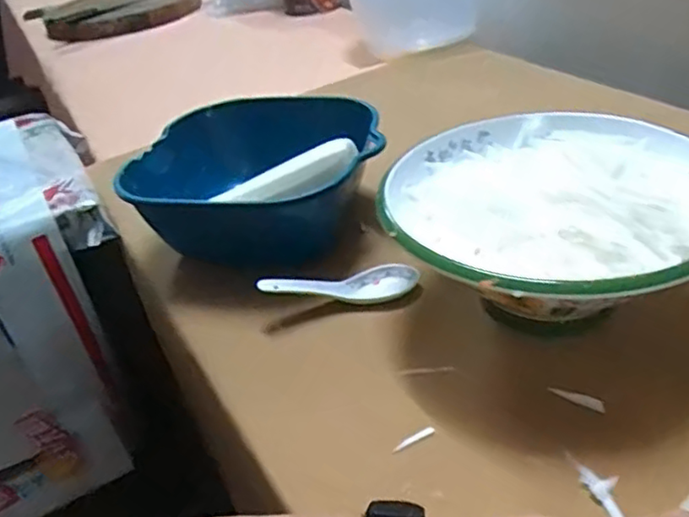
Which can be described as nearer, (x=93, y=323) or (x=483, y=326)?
(x=483, y=326)

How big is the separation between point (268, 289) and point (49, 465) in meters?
0.441

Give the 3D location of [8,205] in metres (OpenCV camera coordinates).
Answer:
(-0.344, -0.054, 0.671)

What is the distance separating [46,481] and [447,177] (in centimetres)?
58.9

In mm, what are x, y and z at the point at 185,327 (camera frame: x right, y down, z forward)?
(-126, 55, 512)

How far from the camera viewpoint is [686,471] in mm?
352

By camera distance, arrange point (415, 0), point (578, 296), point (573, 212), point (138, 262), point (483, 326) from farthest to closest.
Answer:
point (415, 0)
point (138, 262)
point (483, 326)
point (573, 212)
point (578, 296)

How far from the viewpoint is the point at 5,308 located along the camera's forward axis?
0.656 metres

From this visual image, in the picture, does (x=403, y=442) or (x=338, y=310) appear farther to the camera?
(x=338, y=310)

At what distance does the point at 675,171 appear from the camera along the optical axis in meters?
0.426

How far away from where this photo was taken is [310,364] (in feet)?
1.500

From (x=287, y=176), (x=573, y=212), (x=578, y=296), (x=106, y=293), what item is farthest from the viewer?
(x=106, y=293)

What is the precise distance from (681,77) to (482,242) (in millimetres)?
460

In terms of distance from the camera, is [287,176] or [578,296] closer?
[578,296]

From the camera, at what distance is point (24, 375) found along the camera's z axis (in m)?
0.706

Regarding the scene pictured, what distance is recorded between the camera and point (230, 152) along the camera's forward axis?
62.2 cm

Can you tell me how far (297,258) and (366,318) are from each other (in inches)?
4.86

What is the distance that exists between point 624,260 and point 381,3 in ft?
2.413

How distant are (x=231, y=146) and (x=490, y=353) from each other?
328 mm

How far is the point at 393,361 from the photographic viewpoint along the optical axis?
1.465 feet

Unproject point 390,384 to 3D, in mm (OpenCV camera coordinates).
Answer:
(32, 86, 431)

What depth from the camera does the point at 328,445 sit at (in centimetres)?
38.9

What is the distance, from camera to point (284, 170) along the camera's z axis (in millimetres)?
545
